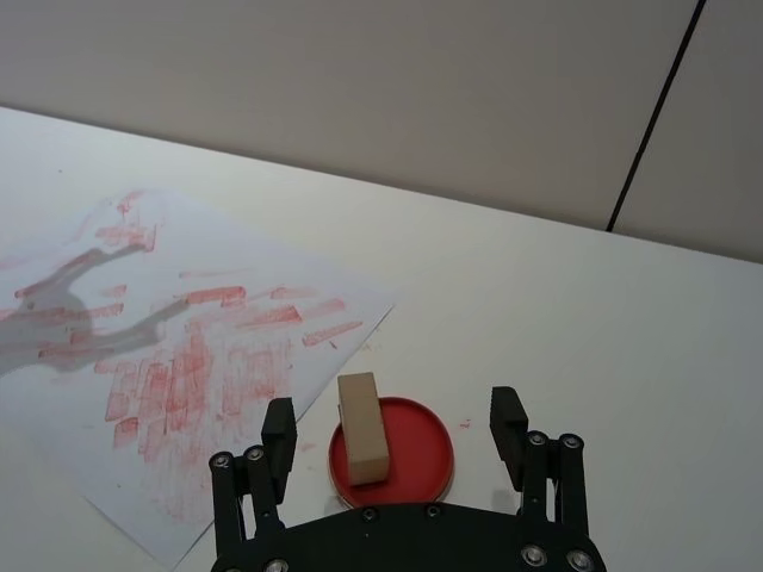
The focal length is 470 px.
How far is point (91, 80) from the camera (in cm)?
50.2
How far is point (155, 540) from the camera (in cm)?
22.0
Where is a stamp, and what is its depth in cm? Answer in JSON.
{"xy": [360, 427], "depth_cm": 21.2}
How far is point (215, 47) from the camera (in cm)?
42.1
